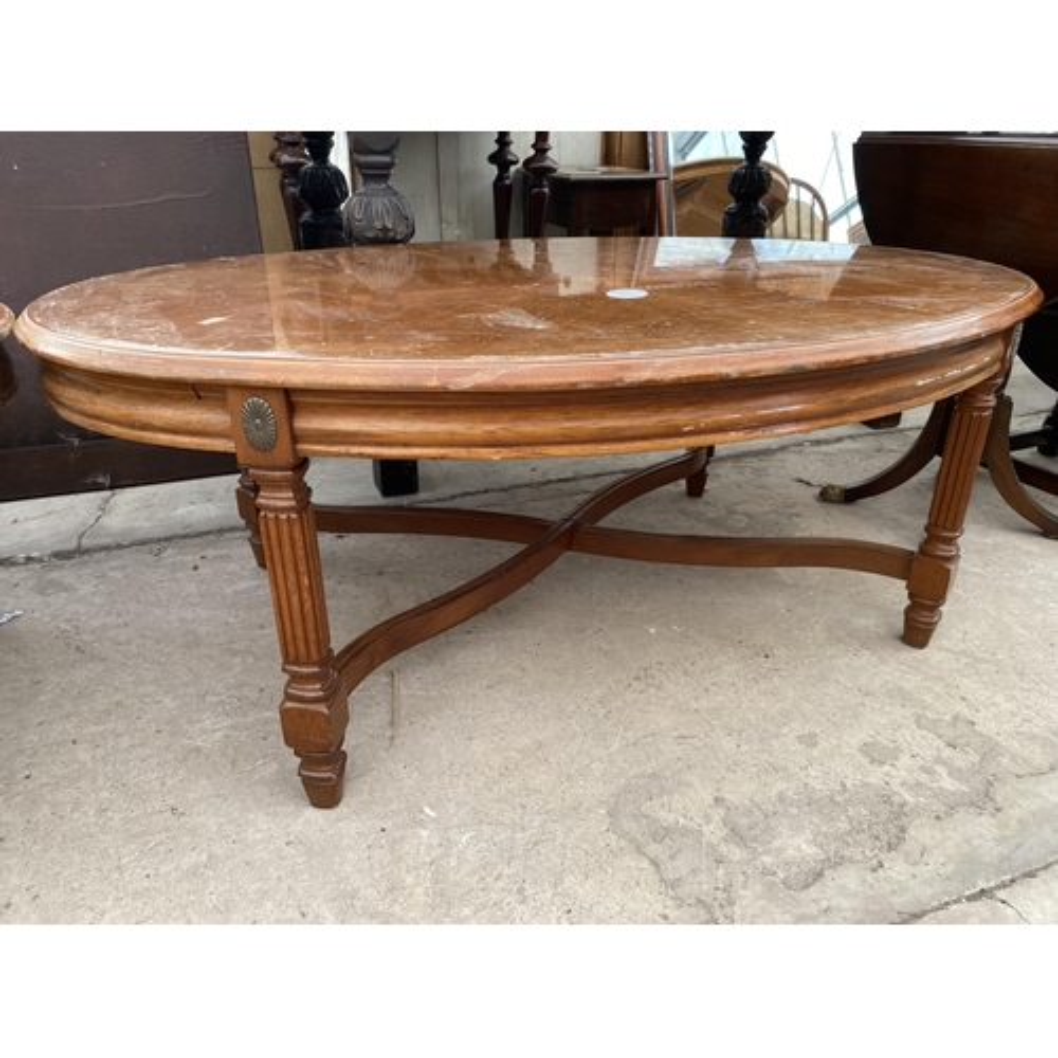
Query: Please estimate the real-world length of the fluted table leg at (x=293, y=593), taking its longest visible dimension. Report lengths in m. Roughly is fine.
Result: 0.4
Query: What's the length of the vector from the fluted table leg at (x=293, y=593) to the table apron at (x=532, y=409), in m? Roughly is fine.
Result: 0.3
Query: The table apron at (x=532, y=409) is how far from the camera, in m? Roughly is fine.
Result: 1.2
